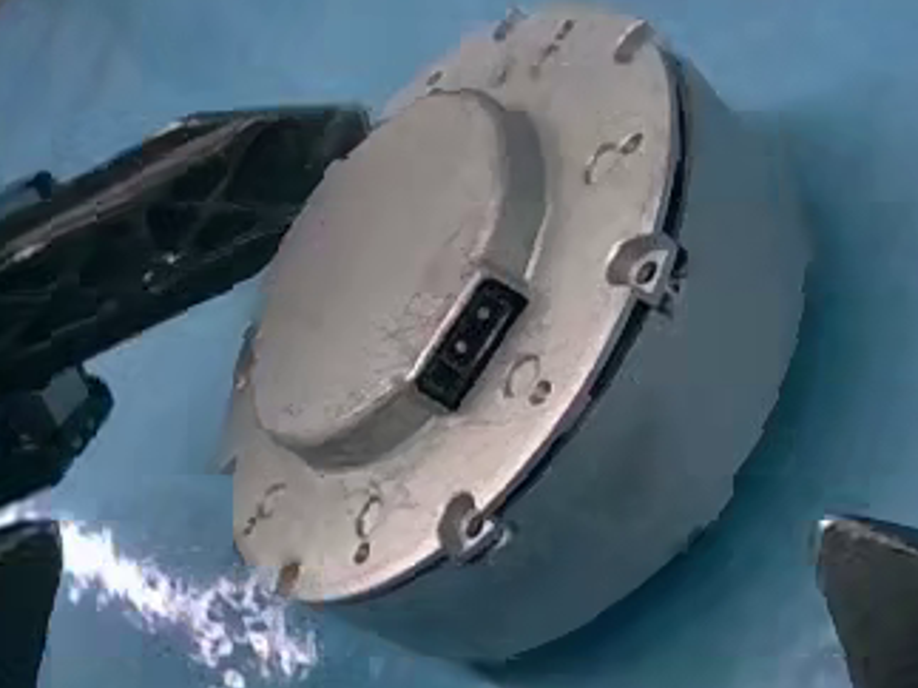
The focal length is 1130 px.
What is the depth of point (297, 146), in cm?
19.5
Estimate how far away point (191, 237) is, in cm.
19.6
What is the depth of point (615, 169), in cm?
15.5
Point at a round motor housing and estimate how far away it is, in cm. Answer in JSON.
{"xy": [515, 356], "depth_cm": 15.5}
